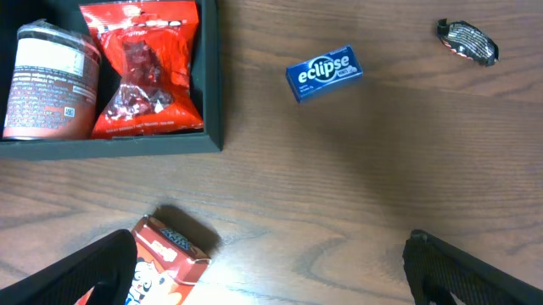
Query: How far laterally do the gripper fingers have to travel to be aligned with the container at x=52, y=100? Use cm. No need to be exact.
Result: Left: 19 centimeters.
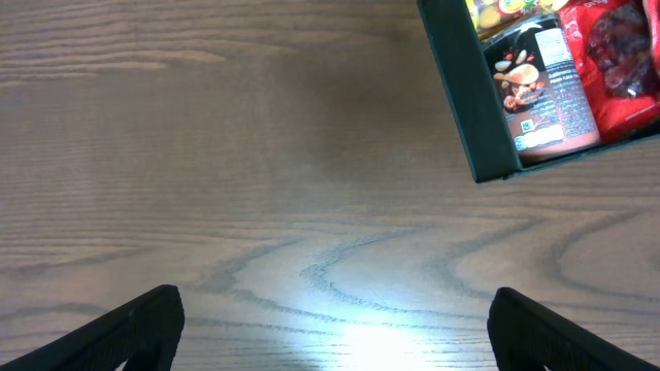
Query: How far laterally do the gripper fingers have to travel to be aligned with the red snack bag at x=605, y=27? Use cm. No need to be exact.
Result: Right: 21 centimeters.
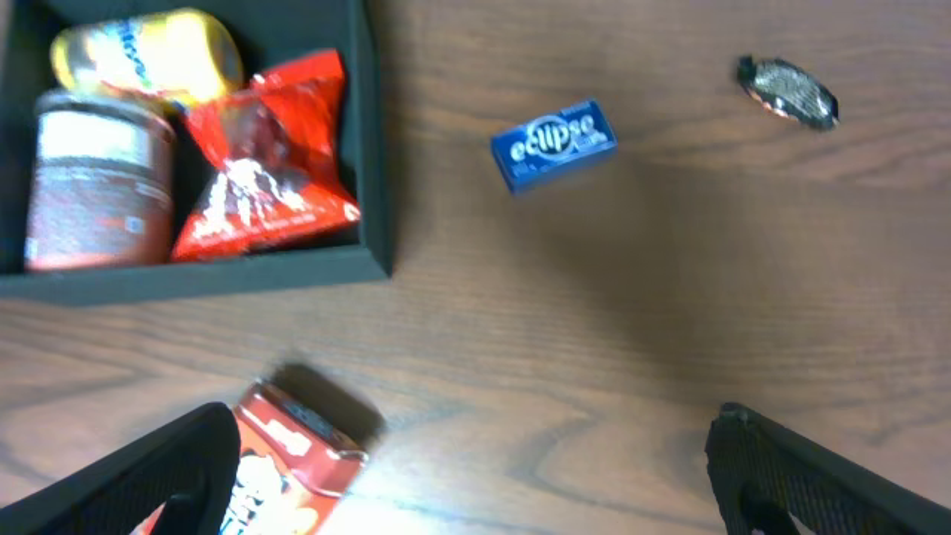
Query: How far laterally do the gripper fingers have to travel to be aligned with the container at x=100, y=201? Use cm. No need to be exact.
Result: Left: 20 centimeters.
